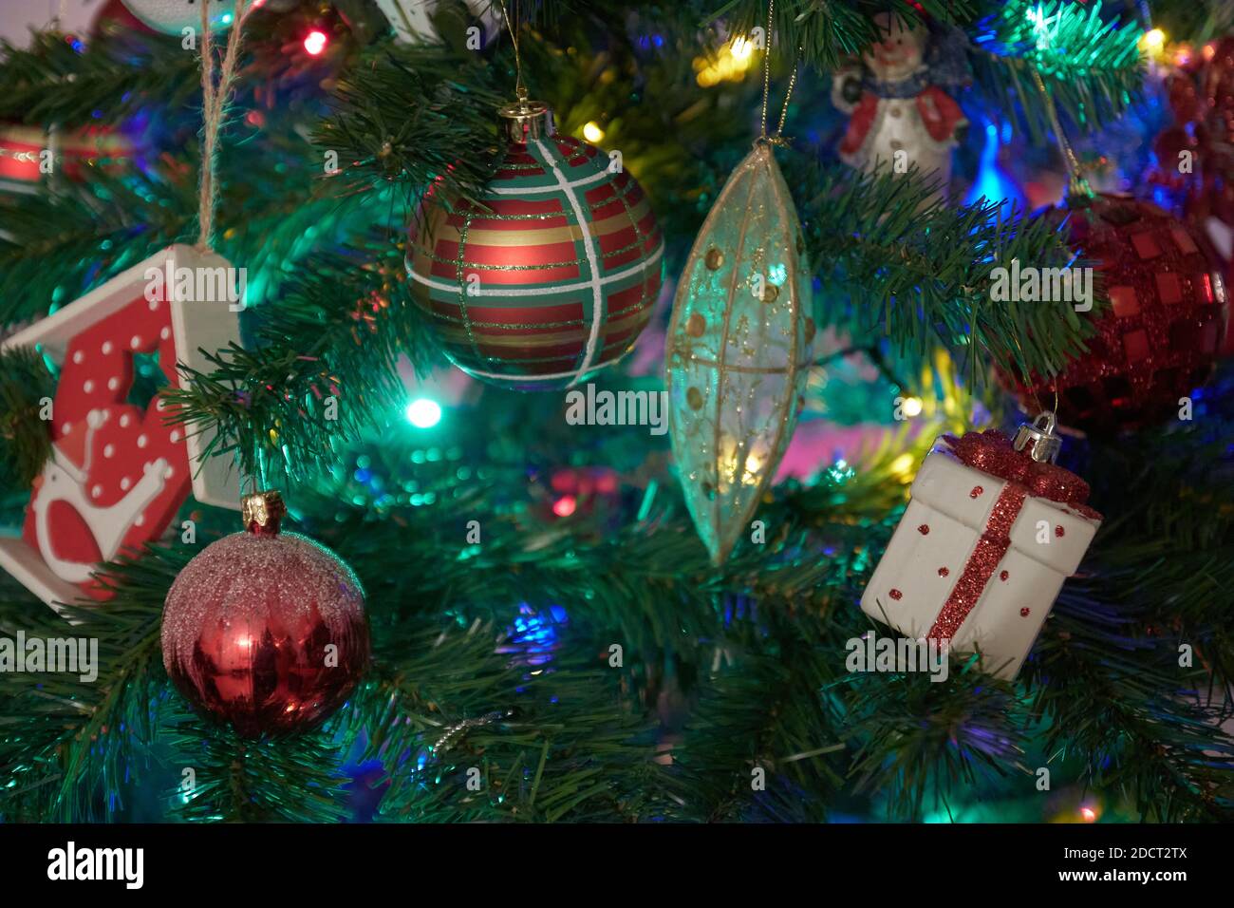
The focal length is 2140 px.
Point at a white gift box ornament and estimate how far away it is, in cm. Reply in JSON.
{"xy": [985, 543], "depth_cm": 68.3}
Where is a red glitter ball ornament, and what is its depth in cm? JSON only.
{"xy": [264, 628], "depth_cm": 66.2}
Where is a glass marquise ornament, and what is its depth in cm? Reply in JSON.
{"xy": [739, 349], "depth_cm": 67.0}
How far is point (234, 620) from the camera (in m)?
0.662
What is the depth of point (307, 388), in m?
0.691
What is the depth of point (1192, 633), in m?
0.718
